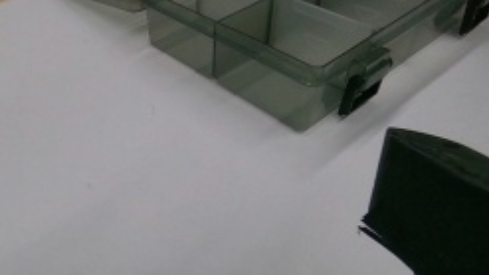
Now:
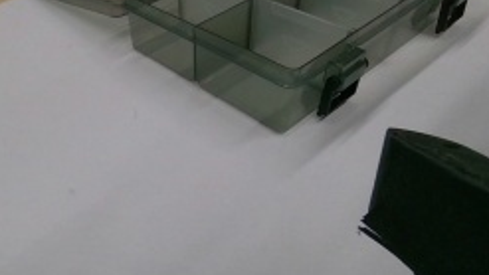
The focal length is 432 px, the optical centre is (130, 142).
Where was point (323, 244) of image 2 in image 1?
[345, 245]
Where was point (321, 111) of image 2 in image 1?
[343, 110]
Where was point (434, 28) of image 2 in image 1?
[458, 29]
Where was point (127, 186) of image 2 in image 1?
[144, 182]
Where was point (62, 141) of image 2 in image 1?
[78, 135]
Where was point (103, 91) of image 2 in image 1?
[120, 86]
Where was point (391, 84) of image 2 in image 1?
[413, 84]
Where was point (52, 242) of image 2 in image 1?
[68, 236]
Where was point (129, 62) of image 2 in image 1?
[146, 57]
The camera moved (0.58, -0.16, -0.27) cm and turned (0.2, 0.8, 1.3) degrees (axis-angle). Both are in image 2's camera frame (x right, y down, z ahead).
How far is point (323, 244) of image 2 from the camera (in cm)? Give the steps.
In image 1: (345, 245)
Lens distortion: small
Corrected for the turn = (345, 245) rotated by (-0.2, -0.8, -1.3) degrees = (340, 241)
Disparity in x = 340 - 323 = 17 px
Pixels from centre = 340 - 130 = 210 px
Depth = (focal length * move right - pixels from centre * move ahead) / disparity = (432 * 0.58 - 210 * (-0.27)) / 17 = (250.56 - (-56.7)) / 17 = 307.26 / 17 = 18.1 cm
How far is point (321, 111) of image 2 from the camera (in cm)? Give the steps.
In image 1: (343, 110)
Lens distortion: small
Corrected for the turn = (343, 110) rotated by (-0.2, -0.8, -1.3) degrees = (335, 107)
Disparity in x = 335 - 321 = 14 px
Pixels from centre = 335 - 130 = 205 px
Depth = (focal length * move right - pixels from centre * move ahead) / disparity = (432 * 0.58 - 205 * (-0.27)) / 14 = (250.56 - (-55.35)) / 14 = 305.91 / 14 = 21.9 cm
